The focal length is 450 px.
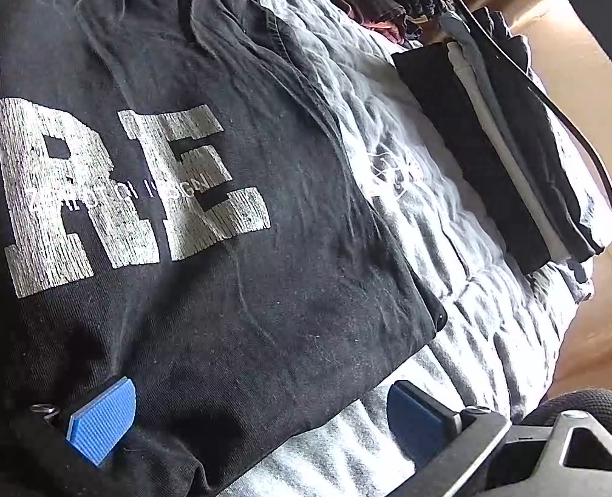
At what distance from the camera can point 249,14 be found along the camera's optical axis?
0.292 metres

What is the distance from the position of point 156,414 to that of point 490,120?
532mm

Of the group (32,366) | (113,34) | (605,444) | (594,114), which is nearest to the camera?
(605,444)

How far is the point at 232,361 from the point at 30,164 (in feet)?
0.344

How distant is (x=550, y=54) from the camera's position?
4.060ft

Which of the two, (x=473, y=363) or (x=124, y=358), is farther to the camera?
(x=473, y=363)

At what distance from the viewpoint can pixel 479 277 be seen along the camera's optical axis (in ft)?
1.364

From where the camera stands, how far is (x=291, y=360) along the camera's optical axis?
0.188m

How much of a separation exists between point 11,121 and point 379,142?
343 mm

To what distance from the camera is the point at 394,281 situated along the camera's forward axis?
10.06 inches

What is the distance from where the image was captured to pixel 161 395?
14.6cm

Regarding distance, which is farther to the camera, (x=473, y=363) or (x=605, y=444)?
(x=473, y=363)

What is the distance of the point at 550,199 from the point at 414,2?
0.400 metres

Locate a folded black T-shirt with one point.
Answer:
[151, 215]

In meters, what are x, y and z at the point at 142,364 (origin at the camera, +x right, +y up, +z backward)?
(-0.056, -0.040, -0.146)

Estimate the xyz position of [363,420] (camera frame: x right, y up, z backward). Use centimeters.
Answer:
(3.1, -8.7, -21.8)

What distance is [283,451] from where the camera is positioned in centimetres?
18.0

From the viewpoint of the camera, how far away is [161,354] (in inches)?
6.00
